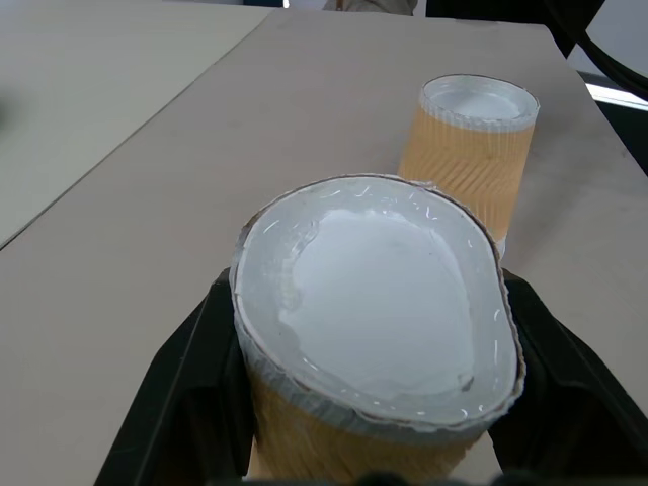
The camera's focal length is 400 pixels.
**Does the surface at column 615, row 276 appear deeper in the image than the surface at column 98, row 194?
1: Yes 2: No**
2

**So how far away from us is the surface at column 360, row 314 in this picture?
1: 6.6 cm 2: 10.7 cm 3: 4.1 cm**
1

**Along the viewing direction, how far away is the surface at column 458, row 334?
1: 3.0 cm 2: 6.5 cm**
2

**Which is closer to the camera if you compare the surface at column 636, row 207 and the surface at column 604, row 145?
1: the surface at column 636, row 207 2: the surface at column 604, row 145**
1

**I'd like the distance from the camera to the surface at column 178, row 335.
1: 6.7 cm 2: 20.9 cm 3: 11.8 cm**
1

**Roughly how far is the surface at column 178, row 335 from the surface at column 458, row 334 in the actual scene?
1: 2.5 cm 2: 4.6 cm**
2

